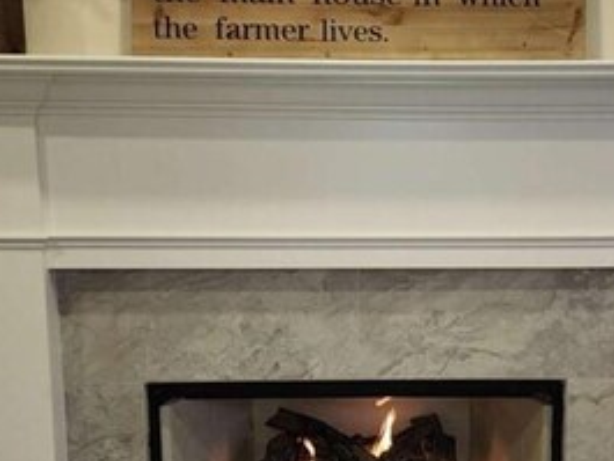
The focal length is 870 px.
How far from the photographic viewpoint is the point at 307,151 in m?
1.91

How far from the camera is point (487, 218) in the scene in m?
1.89

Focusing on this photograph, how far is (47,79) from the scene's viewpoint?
189 centimetres

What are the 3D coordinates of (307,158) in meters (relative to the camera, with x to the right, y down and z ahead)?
(0.01, -0.15, 1.92)

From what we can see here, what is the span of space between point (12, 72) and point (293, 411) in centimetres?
115

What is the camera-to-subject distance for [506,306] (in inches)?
77.2

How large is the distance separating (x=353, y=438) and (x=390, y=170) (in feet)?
2.80

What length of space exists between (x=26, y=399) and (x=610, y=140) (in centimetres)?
141

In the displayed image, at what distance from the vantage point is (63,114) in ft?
6.37

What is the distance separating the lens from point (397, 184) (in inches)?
75.0

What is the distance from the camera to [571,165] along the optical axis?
6.10 ft

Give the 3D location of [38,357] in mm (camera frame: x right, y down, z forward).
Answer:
(-580, 283, 2009)

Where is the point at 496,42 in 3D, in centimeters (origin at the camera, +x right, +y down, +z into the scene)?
(42, -41, 188)

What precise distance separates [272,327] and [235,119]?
18.8 inches

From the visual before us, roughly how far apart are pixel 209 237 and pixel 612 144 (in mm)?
905

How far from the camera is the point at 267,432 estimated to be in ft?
8.24

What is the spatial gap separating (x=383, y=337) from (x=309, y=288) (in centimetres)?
20

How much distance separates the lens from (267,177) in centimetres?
193
